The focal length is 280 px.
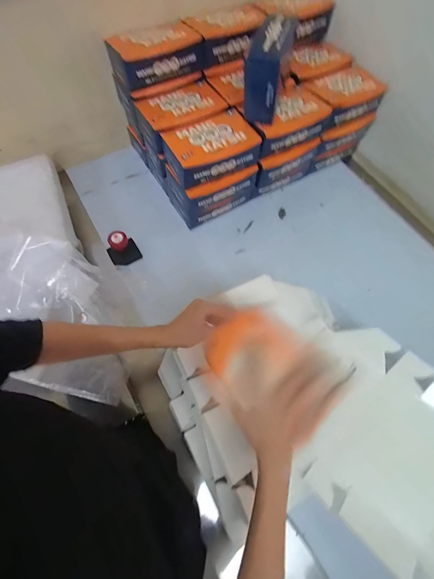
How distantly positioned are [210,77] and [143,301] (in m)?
0.53

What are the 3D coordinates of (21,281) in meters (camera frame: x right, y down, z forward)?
(-0.359, -0.014, 0.520)

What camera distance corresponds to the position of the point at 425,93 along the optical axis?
807 millimetres

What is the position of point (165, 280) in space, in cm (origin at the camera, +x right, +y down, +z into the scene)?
(-12.0, -2.1, 65.3)

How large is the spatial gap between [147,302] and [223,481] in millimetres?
365

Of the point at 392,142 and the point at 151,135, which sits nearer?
the point at 151,135

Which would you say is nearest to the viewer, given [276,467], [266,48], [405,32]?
[276,467]

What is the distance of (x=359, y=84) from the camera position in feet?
2.08

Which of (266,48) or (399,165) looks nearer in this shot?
(266,48)

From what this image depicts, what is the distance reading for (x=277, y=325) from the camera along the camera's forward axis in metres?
0.54

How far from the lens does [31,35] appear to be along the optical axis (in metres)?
0.54

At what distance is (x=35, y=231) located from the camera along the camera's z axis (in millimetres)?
621

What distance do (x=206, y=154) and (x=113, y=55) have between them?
30.6cm

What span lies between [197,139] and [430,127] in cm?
75.2

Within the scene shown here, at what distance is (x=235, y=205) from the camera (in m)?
0.69

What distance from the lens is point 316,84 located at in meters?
0.64

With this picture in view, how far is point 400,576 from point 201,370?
1.306ft

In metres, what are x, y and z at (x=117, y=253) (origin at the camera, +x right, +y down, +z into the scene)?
(-0.223, -0.080, 0.634)

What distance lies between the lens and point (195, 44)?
1.906ft

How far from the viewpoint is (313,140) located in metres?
0.66

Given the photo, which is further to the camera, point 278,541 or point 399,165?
point 399,165

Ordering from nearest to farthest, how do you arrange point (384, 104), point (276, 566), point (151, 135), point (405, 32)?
point (276, 566)
point (151, 135)
point (405, 32)
point (384, 104)

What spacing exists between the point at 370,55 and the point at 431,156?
34.3cm
